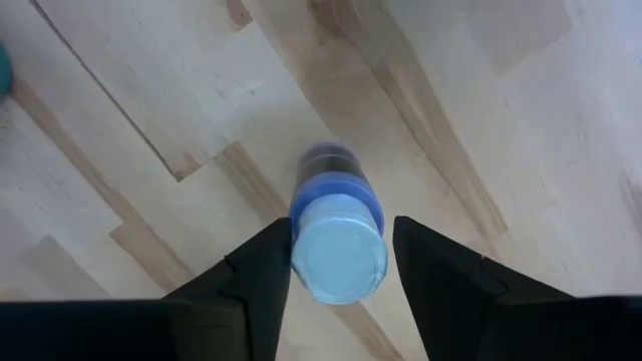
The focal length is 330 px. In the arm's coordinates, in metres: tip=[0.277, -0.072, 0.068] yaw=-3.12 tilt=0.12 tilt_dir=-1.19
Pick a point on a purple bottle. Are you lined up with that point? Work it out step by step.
Purple bottle: pixel (336, 236)
Going straight down, the gripper lands at: (351, 233)
Gap right in the picture ≈ -0.005 m
Gap up in the picture ≈ 0.008 m
Picture right, in the arm's axes = (cos(yaw), sin(yaw)) = (cos(-3.12), sin(-3.12)) = (-1.000, -0.022)
Picture up, in the arm's axes = (-sin(yaw), cos(yaw)) = (0.022, -1.000)
Move = gap right × picture right + gap up × picture up = -0.005 × (-1.000, -0.022) + 0.008 × (0.022, -1.000) = (0.005, -0.008) m
New position = tip + move = (0.277, -0.072) + (0.005, -0.008) = (0.282, -0.080) m
Length of the move = √(0.005² + (-0.008)²) = 0.009 m
Lined up (within 0.02 m)? 0.009 < 0.02, so yes
